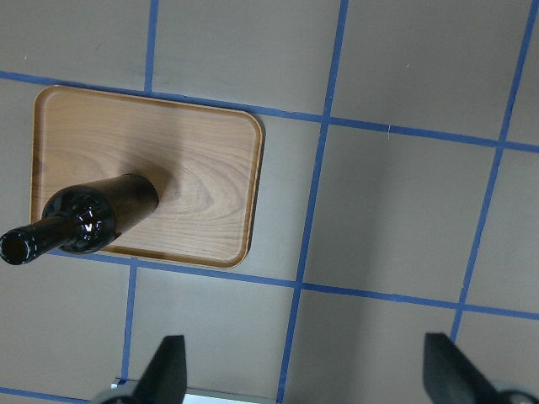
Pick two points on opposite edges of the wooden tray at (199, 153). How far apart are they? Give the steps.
Actual span ≈ 31.2 cm
Edges: (33, 161), (255, 193)
Apparent span = √((255 − 33)² + (193 − 161)²) = 224 px
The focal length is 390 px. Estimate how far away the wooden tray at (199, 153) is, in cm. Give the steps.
Depth = focal length × actual span ÷ apparent span = 390 × 31.2 ÷ 224 = 54.3 cm
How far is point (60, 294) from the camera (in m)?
0.578
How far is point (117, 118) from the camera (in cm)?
52.9
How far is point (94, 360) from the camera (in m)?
0.596
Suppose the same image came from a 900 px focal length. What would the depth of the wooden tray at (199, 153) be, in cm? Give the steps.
Depth = focal length × actual span ÷ apparent span = 900 × 31.2 ÷ 224 = 125.4 cm
